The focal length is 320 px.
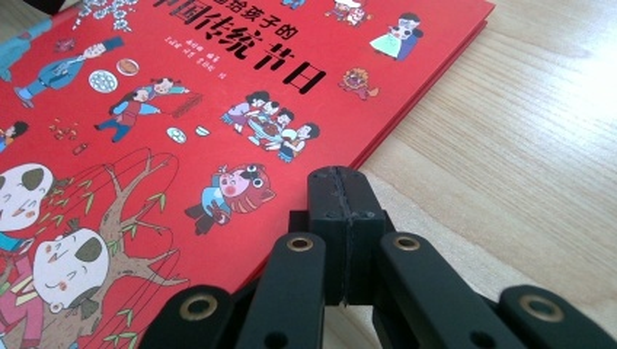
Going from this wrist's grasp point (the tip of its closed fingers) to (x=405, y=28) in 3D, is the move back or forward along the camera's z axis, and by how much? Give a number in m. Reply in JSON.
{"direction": "forward", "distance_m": 0.021}

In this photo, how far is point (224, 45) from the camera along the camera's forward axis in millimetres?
135

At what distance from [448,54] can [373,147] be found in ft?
0.159

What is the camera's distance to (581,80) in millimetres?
136

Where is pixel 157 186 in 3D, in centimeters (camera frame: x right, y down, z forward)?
(-4.6, 0.4, 9.6)

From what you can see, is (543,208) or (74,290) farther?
(543,208)

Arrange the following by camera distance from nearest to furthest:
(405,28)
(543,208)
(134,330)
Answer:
(134,330) → (543,208) → (405,28)

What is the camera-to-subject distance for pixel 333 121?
105 millimetres

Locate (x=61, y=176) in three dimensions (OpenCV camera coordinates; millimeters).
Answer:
(-78, 1, 100)

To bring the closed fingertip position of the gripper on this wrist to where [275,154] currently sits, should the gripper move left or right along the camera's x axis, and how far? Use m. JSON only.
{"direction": "left", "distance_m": 0.019}

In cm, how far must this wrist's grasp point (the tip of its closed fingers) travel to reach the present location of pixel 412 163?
3.5

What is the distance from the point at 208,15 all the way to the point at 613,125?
0.593 ft

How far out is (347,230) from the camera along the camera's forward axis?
0.225ft

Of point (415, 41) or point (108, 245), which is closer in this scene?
point (108, 245)

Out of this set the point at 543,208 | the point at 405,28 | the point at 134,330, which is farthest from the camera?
the point at 405,28

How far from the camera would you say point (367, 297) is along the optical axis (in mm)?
73

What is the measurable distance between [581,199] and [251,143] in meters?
0.117

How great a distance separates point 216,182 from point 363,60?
0.073 meters

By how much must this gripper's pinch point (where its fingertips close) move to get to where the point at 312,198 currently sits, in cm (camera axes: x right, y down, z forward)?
(-0.8, -0.1, -3.5)

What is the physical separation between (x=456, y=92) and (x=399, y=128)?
3.3 centimetres

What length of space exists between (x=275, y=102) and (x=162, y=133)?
0.040m

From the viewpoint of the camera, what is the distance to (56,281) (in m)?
0.084

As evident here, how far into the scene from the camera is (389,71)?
118 mm

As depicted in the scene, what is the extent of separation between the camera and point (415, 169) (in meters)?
0.121

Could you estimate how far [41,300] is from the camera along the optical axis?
0.082 metres

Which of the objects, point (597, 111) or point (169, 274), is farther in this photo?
point (597, 111)

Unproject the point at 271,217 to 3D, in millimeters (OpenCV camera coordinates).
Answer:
(-10, 12, 90)
